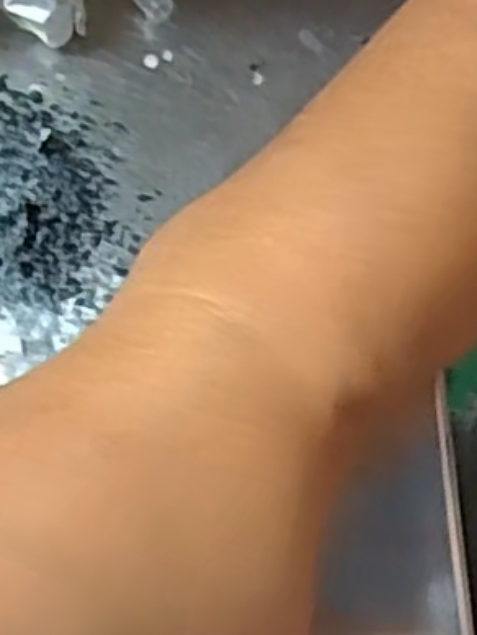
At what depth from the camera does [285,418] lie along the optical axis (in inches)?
5.61

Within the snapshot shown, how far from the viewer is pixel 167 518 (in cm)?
12.2

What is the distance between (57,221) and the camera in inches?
9.85

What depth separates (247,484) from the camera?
13.3 centimetres

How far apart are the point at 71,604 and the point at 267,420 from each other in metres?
0.044

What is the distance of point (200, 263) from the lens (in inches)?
6.28

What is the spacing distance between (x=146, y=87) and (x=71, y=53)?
0.024 m

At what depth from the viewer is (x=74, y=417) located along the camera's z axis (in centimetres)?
13.0

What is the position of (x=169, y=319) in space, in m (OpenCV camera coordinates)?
(-0.011, 0.000, 0.149)

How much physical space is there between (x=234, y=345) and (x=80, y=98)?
146 millimetres

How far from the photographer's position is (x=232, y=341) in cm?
14.6

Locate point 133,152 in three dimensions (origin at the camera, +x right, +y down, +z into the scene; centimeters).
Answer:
(-2.9, -4.5, 26.3)

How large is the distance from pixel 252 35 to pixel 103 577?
8.09 inches

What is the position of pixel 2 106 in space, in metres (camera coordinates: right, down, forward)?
(-0.065, -0.058, 0.265)

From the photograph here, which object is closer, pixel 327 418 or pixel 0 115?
pixel 327 418

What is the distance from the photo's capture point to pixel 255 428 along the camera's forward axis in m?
0.139

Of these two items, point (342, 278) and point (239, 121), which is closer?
point (342, 278)

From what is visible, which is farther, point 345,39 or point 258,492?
point 345,39

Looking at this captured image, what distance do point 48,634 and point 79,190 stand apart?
0.551 feet

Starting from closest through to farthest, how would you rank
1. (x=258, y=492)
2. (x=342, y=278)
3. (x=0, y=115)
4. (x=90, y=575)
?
(x=90, y=575) < (x=258, y=492) < (x=342, y=278) < (x=0, y=115)

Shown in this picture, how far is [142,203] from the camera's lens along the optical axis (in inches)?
10.14

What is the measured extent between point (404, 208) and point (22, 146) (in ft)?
0.436

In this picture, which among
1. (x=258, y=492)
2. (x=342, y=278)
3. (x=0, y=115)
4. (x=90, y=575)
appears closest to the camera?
(x=90, y=575)
